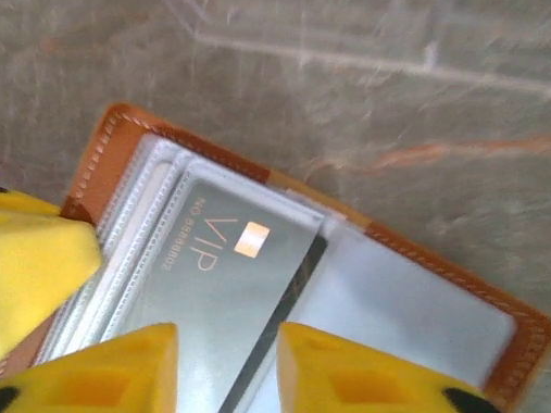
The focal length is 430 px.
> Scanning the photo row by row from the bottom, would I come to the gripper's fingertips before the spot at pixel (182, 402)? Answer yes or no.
no
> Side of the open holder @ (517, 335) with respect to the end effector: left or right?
right
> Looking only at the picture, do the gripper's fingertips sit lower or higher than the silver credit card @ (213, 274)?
lower
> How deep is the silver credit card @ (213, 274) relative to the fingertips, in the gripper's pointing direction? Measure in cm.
3.9 centimetres
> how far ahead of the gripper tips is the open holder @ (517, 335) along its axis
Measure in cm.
2.1 centimetres
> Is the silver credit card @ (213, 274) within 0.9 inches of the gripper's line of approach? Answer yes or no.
yes
